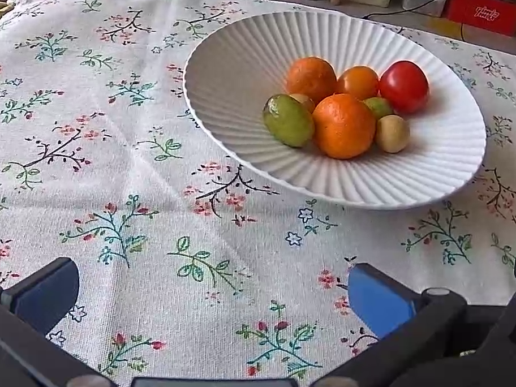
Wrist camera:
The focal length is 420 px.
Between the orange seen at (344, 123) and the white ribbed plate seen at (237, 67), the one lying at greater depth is the white ribbed plate.
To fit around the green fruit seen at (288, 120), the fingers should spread 3.4 cm.
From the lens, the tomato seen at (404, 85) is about 27.4 cm away.
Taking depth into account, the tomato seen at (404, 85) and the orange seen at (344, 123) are 6.7 cm apart.
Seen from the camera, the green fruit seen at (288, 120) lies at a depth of 25.2 cm.
